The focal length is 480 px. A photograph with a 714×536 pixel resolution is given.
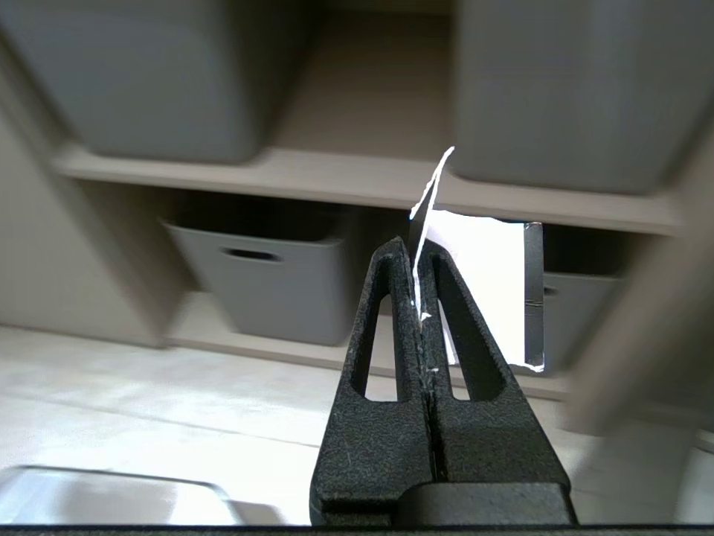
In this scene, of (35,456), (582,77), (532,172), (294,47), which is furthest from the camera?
(35,456)

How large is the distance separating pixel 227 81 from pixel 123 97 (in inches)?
4.83

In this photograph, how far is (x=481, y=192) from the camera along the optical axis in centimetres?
53.5

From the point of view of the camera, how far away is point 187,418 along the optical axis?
865 millimetres

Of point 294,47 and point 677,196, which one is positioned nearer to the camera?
point 677,196

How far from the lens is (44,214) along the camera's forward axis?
2.154 ft

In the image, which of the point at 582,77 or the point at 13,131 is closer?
the point at 582,77

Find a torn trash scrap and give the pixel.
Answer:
(487, 286)

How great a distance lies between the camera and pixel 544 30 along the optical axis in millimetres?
393

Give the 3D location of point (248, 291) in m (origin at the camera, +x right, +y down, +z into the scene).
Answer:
(-0.177, 0.038, 0.784)

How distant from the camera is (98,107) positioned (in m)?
0.539

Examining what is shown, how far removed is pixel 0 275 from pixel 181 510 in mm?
551

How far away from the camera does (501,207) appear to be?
20.56 inches

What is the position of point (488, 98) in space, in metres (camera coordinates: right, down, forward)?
(0.123, -0.159, 0.452)

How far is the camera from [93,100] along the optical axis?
0.532 meters

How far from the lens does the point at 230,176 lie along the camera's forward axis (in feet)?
1.893

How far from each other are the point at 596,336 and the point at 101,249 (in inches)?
29.13

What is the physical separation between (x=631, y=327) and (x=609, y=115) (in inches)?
11.31
